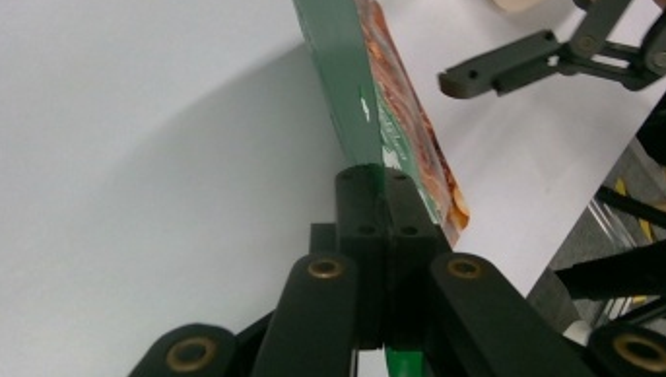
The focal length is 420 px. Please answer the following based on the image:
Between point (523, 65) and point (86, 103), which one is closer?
point (523, 65)

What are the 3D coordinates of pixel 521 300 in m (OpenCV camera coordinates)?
(0.029, 0.017, 0.065)

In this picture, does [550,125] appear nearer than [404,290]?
No

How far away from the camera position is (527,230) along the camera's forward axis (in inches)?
11.96

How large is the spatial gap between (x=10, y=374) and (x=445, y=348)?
7.20 inches

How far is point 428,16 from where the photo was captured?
0.297 metres

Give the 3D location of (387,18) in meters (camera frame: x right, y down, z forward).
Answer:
(0.037, -0.115, 0.281)

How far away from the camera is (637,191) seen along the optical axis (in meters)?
1.966

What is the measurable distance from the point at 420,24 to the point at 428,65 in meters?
0.031

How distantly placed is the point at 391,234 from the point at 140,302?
0.153m

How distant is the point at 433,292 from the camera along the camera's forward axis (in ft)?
0.232

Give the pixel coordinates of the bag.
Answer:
(336, 59)

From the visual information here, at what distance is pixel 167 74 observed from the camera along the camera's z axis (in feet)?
0.699

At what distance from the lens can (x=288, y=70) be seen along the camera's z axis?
24.3 centimetres

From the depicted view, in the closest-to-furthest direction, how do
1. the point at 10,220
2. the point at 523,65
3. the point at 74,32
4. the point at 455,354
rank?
the point at 455,354 → the point at 523,65 → the point at 10,220 → the point at 74,32

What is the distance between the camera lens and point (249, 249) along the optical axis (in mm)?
217

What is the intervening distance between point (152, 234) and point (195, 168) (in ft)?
0.124

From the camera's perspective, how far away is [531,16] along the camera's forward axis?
347mm
